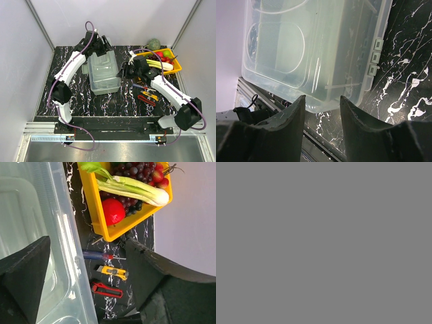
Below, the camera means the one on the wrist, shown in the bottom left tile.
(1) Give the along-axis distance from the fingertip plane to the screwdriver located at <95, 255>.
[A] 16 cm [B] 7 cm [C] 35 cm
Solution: A
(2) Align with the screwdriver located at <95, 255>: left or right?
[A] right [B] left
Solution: A
